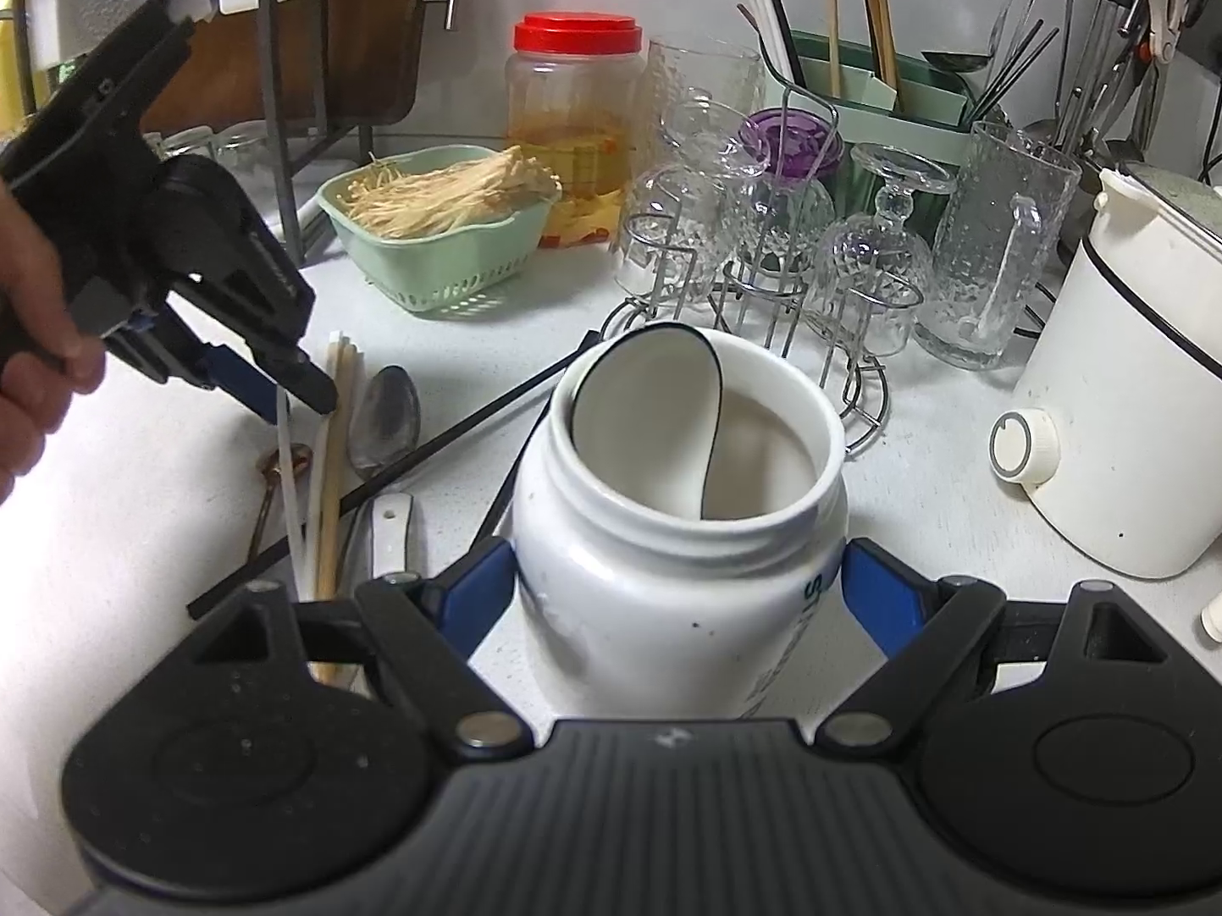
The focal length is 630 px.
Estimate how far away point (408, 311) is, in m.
0.362
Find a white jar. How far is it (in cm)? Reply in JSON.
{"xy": [679, 544], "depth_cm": 10.6}
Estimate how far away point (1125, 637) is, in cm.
6.9
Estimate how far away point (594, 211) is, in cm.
44.4
